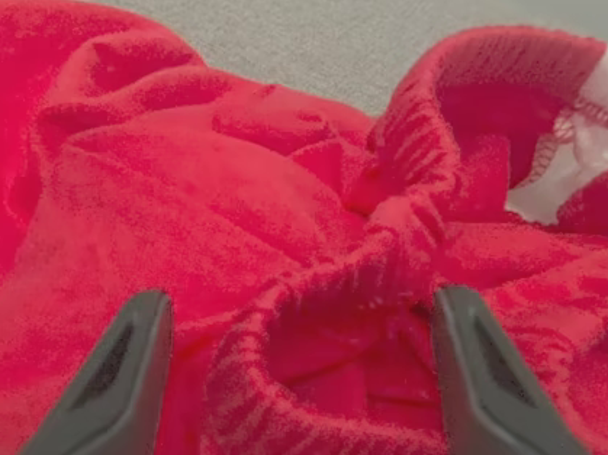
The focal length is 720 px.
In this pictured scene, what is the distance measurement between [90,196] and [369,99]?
136 mm

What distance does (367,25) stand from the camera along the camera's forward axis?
28.5cm

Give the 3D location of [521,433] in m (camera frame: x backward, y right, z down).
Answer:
(-0.081, 0.024, 0.023)

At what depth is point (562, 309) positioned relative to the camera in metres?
0.116

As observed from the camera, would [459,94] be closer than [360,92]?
Yes

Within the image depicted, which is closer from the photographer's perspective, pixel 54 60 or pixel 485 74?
pixel 485 74

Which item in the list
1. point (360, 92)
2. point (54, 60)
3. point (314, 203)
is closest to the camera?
point (314, 203)

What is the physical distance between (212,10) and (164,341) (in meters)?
0.204

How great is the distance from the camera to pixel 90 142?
140 mm

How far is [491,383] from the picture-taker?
0.089 m

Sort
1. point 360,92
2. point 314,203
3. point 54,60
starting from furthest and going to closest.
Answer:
1. point 360,92
2. point 54,60
3. point 314,203

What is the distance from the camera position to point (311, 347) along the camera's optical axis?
111 millimetres

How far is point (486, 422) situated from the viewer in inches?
3.29

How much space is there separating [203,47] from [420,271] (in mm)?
167

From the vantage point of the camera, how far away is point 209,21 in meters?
0.271

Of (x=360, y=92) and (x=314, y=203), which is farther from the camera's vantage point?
(x=360, y=92)

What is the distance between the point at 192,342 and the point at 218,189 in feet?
0.102

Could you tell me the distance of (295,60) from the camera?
10.17 inches

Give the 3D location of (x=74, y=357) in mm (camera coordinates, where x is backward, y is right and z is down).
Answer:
(-118, -37, 21)

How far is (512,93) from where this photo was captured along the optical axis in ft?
0.474

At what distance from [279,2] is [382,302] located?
203mm

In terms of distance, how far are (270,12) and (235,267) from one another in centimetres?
18.6

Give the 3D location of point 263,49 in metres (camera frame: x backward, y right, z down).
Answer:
(-0.262, -0.015, -0.065)
